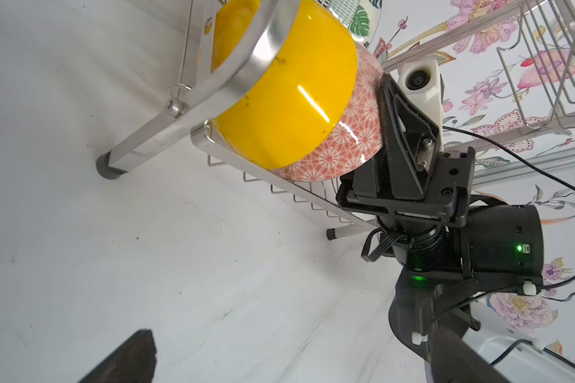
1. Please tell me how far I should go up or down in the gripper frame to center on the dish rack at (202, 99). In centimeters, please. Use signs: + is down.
-6.1
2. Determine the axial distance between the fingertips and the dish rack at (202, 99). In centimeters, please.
7.3
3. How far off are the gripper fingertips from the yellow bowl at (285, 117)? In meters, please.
0.111
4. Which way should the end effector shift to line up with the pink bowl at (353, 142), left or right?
right
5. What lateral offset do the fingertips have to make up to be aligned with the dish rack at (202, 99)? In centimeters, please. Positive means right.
-4.0
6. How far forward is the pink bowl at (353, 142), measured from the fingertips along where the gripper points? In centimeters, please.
11.9
